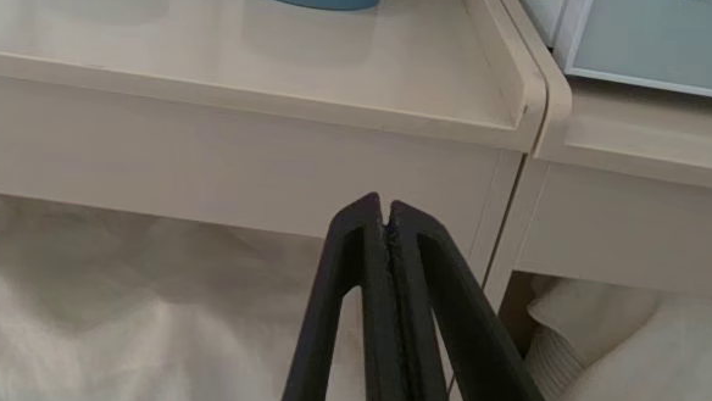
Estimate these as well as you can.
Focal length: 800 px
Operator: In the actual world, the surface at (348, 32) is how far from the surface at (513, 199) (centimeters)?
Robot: Just about 19.0 centimeters.
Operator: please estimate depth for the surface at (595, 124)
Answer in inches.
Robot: I'd say 21.6 inches.
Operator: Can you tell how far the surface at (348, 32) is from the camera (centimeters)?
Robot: 62.6 centimeters from the camera.
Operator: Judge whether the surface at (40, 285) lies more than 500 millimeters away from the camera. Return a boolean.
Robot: True
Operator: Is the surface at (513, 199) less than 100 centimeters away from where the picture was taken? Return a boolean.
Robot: True
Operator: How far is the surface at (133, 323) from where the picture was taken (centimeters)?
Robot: It's roughly 73.3 centimeters from the lens.
